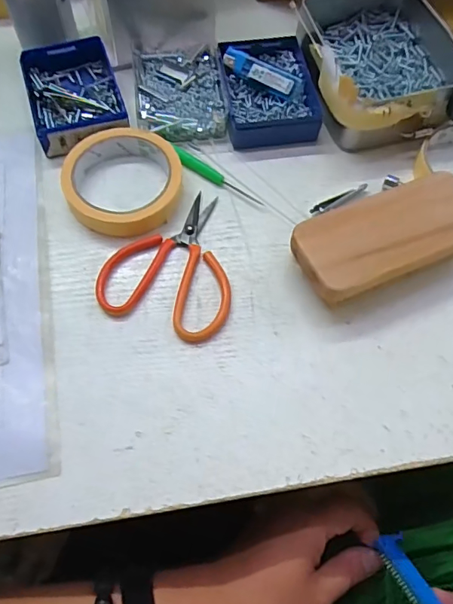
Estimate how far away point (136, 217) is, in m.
0.373
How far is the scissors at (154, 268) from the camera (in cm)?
36.6
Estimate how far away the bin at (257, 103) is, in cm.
43.3
